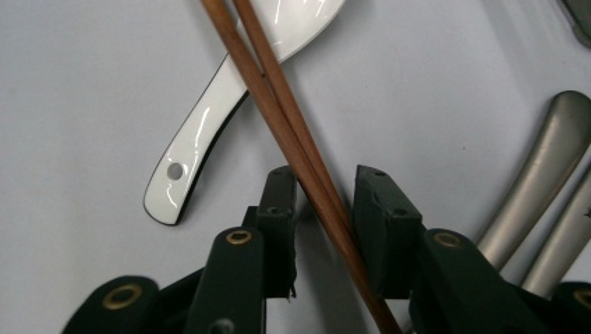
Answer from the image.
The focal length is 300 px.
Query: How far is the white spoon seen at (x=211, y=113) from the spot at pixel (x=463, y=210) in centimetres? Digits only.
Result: 9.8
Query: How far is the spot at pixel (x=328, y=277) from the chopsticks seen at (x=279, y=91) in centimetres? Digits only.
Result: 6.6
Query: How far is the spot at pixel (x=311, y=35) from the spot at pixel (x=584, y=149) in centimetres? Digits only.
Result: 10.9
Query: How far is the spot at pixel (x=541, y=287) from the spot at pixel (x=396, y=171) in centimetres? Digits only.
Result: 6.0
